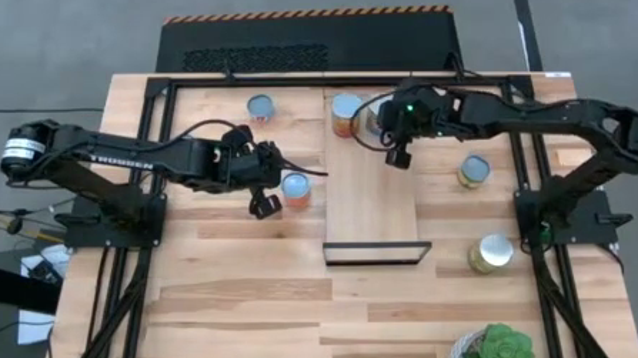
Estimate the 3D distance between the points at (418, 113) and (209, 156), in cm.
36.9
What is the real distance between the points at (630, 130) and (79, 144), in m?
0.82
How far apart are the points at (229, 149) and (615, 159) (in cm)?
60.8
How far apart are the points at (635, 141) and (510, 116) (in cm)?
17.9
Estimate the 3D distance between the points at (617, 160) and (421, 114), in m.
0.31
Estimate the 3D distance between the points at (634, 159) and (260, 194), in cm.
62.5
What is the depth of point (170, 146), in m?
0.72
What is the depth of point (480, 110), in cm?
77.2
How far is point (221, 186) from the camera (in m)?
0.74
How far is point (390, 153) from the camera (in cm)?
90.7
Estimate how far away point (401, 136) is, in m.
0.93
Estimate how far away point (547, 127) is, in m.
0.71
